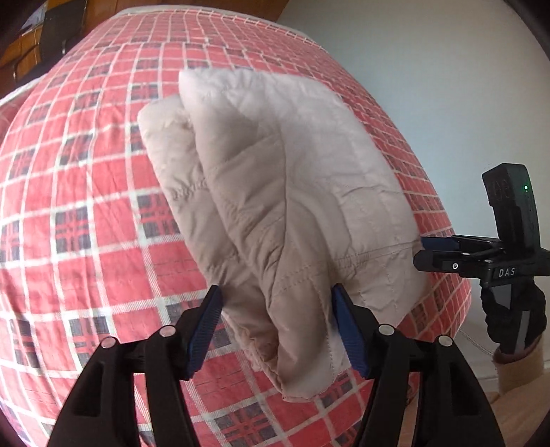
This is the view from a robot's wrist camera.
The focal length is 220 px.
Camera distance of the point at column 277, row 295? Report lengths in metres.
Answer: roughly 0.105 m
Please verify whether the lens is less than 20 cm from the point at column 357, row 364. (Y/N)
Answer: Y
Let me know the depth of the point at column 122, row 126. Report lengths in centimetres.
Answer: roughly 19.2 cm
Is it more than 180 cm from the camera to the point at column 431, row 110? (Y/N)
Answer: N
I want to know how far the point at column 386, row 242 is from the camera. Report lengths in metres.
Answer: roughly 0.160 m
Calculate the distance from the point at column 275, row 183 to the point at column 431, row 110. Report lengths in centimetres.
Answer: roughly 117.3 cm
